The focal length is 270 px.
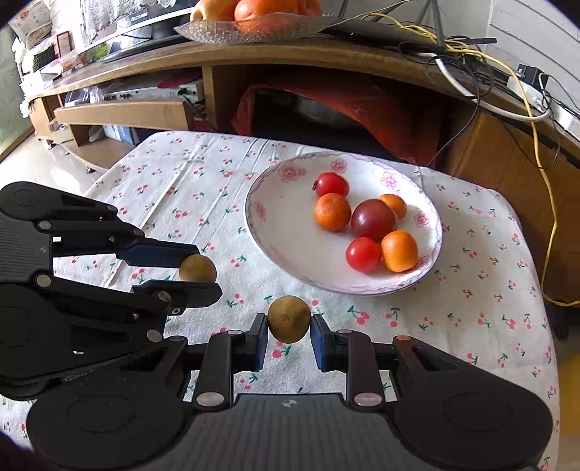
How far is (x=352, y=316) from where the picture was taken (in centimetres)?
20.5

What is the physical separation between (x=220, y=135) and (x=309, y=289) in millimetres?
271

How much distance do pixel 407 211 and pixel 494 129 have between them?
0.605ft

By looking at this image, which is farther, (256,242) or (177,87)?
(177,87)

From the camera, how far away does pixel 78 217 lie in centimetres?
12.1

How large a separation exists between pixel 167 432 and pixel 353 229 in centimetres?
21.5

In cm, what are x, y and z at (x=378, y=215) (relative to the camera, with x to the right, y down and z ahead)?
(7.2, -3.3, 21.6)

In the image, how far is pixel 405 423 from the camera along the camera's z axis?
0.142 feet

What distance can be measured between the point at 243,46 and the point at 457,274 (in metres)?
0.375

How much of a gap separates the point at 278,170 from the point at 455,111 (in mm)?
386

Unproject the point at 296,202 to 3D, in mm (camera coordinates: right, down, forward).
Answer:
(5, -54, 270)

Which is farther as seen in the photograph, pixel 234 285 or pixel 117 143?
pixel 117 143

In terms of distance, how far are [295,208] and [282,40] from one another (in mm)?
249

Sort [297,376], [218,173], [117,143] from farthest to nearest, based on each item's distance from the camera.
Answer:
[117,143]
[218,173]
[297,376]

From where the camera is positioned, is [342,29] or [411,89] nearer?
[342,29]

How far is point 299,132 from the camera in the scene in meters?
0.424

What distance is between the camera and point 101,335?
0.276 feet

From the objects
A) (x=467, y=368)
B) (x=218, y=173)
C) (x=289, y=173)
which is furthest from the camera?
(x=218, y=173)

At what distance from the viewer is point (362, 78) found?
380 mm

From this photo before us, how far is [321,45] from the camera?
269mm

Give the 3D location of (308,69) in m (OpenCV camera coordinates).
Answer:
(0.030, -0.337, 0.404)

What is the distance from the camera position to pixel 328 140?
413 mm

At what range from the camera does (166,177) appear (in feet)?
0.991
